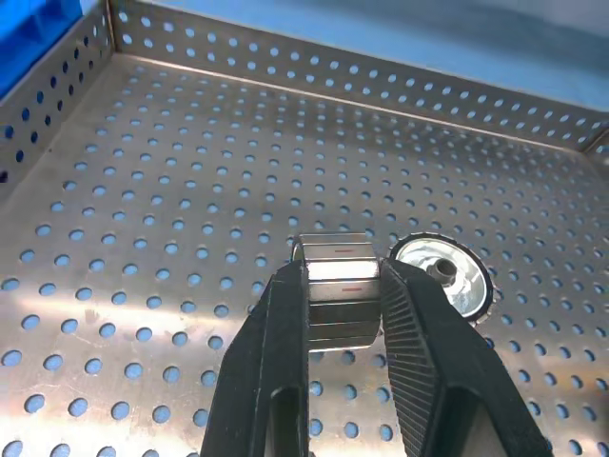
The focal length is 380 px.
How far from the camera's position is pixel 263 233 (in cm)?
22.1

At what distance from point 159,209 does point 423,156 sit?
0.676 feet

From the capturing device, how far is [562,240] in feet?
0.891

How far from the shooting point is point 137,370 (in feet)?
0.524

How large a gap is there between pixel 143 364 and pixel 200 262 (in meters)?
0.058

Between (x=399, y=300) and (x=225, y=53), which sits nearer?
(x=399, y=300)

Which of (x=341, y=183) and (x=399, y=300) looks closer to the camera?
(x=399, y=300)

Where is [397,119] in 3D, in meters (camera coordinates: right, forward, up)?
(0.085, 0.329, 0.095)

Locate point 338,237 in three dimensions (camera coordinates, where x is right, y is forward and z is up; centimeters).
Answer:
(1.1, 11.2, -0.3)

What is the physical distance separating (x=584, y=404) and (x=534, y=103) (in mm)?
246

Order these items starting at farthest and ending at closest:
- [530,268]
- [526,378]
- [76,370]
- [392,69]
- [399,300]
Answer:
[392,69], [530,268], [526,378], [76,370], [399,300]

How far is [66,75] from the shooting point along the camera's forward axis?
0.231 metres

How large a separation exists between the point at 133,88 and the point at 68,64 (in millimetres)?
47

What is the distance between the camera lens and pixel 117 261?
0.619ft

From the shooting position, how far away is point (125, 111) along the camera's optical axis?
256 millimetres

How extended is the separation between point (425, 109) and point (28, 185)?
11.88 inches

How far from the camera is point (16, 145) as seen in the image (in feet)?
0.640

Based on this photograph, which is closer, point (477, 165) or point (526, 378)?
point (526, 378)

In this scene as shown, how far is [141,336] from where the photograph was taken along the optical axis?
0.554 feet

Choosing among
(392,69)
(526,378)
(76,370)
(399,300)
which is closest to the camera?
(399,300)

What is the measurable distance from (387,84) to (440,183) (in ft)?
0.320

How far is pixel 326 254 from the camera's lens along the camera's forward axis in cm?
10.2

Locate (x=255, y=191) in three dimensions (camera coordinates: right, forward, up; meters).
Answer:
(-0.029, 0.241, 0.023)
